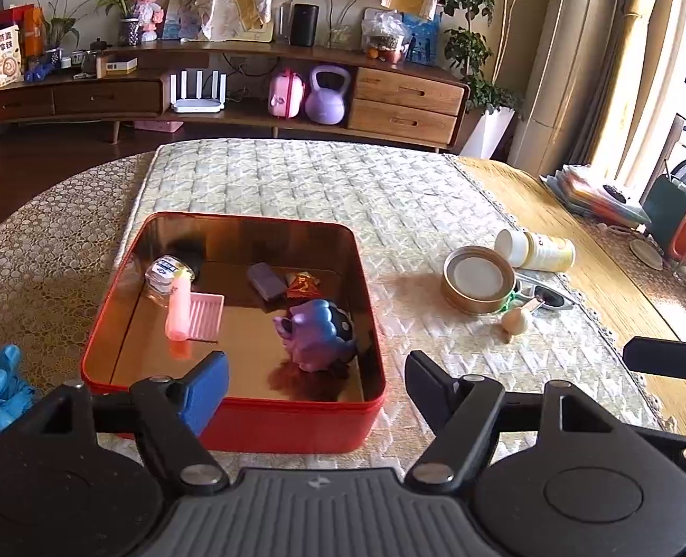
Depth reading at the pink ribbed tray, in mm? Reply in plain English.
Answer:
Roughly 303 mm from the viewpoint.
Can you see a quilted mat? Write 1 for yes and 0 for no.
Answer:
1
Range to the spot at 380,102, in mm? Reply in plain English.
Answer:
Looks like 1609 mm.
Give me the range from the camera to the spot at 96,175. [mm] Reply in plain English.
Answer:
471 mm or so.
